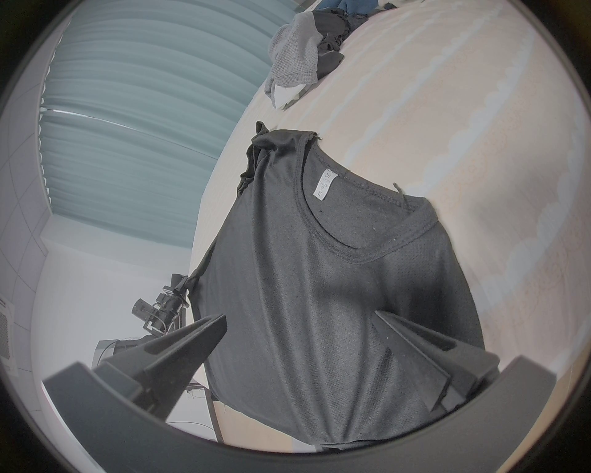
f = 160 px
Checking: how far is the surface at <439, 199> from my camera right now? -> 7.7 centimeters or so.
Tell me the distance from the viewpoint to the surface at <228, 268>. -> It's about 31.3 centimeters away.
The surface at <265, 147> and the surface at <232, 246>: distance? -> Approximately 20.6 centimeters.
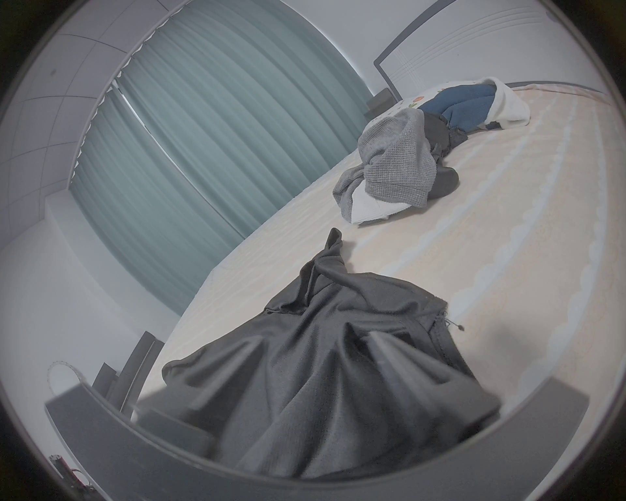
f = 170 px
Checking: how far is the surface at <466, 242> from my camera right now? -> 12.5 centimeters or so.
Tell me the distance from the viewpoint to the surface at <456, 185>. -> It's about 18.2 centimeters away.
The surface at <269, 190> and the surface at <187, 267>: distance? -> Approximately 124.8 centimeters.
